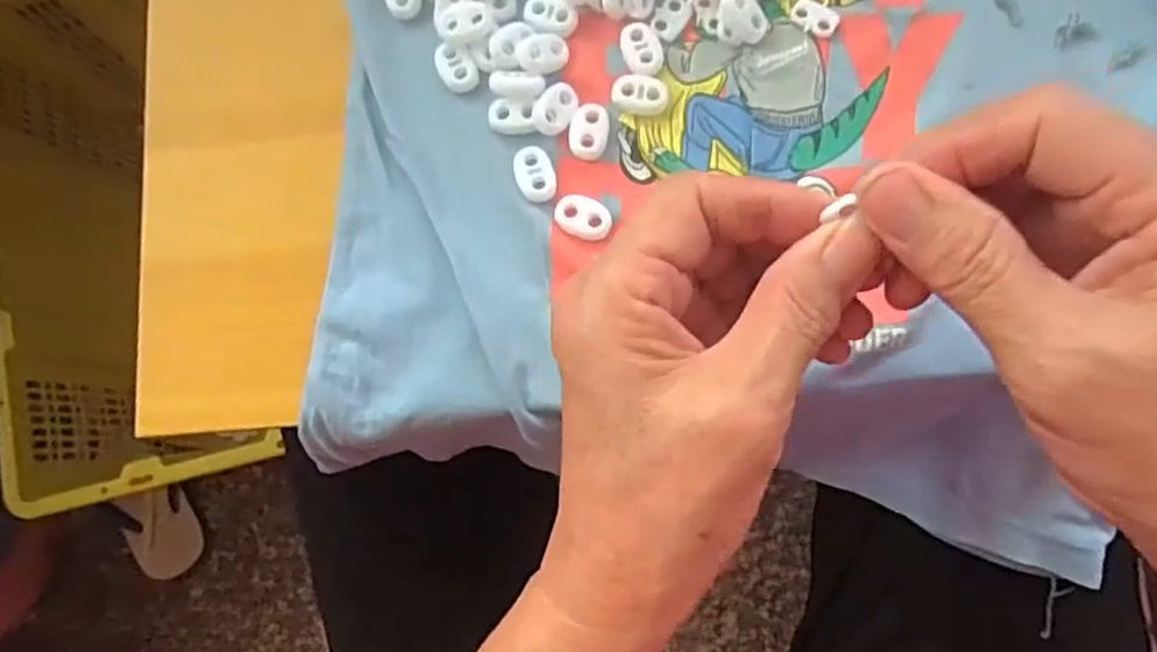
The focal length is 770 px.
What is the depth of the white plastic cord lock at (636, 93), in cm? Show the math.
Edge pixels: (611, 95), (669, 95)
True size ≈ 2.3 cm
Size in pixels = 669 - 611 = 58 px
Depth = focal length * true size / size in pixels = 770 * 2.3 / 58 = 30.5 cm
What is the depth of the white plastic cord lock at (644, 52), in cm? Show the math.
Edge pixels: (642, 22), (642, 75)
True size ≈ 2.1 cm
Size in pixels = 75 - 22 = 53 px
Depth = focal length * true size / size in pixels = 770 * 2.1 / 53 = 30.5 cm
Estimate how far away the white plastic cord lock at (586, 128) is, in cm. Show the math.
Edge pixels: (589, 103), (589, 160)
True size ≈ 2.3 cm
Size in pixels = 160 - 103 = 57 px
Depth = focal length * true size / size in pixels = 770 * 2.3 / 57 = 31.1 cm
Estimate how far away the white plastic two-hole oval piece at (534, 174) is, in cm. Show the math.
Edge pixels: (534, 145), (534, 203)
True size ≈ 2.2 cm
Size in pixels = 203 - 145 = 58 px
Depth = focal length * true size / size in pixels = 770 * 2.2 / 58 = 29.2 cm
